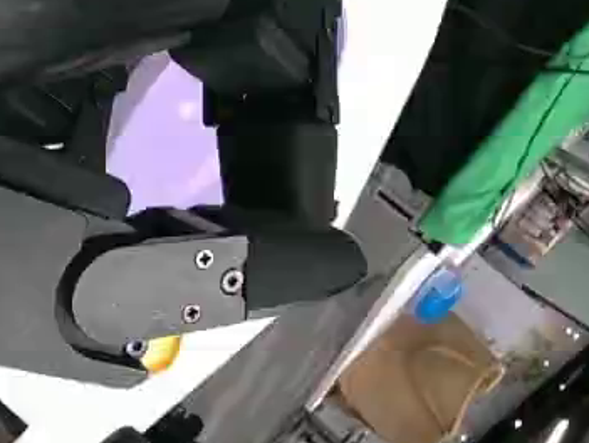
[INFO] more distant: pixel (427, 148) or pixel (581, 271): Pixel (581, 271)
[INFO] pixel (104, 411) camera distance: 60.1 cm
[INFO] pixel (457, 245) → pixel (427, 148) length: 15.9 cm
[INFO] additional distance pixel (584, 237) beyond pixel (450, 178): 45.1 cm
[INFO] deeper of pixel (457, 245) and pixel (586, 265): Pixel (586, 265)
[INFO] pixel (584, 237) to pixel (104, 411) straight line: 107.0 cm
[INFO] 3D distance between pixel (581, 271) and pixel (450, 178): 54.6 cm
